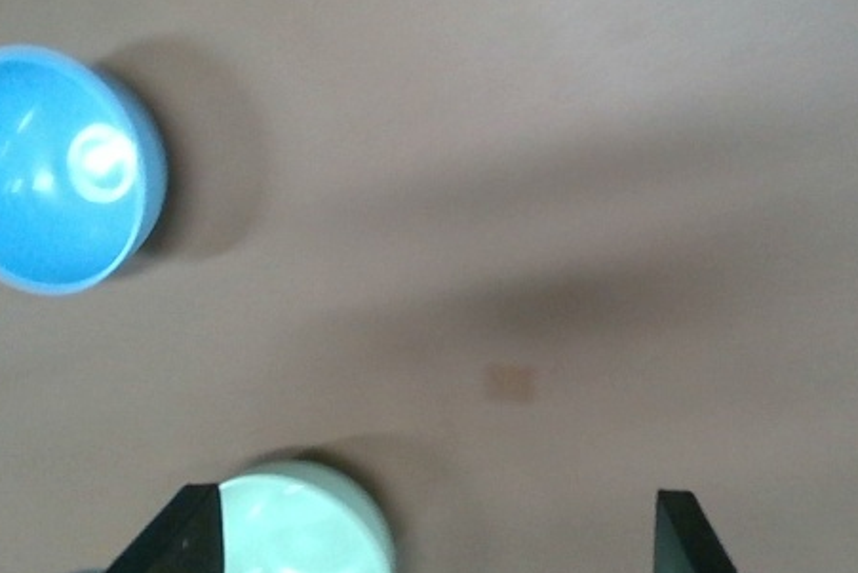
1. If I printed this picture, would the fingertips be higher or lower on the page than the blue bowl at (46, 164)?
Lower
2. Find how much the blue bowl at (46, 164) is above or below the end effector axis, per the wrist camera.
Up: 7.0cm
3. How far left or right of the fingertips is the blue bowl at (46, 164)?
Left: 25.6cm
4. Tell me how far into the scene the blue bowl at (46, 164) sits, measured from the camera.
About 44.0cm
